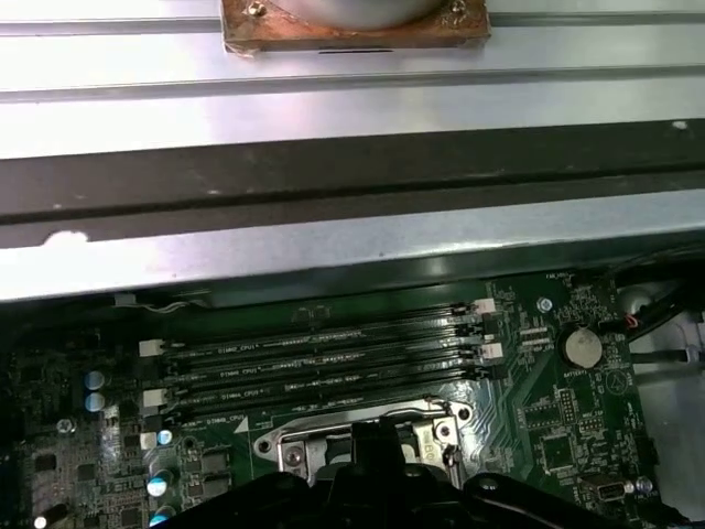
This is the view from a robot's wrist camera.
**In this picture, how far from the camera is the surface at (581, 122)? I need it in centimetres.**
27.1 cm

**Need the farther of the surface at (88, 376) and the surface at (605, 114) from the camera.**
The surface at (605, 114)

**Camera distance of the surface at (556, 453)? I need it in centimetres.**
21.2 cm

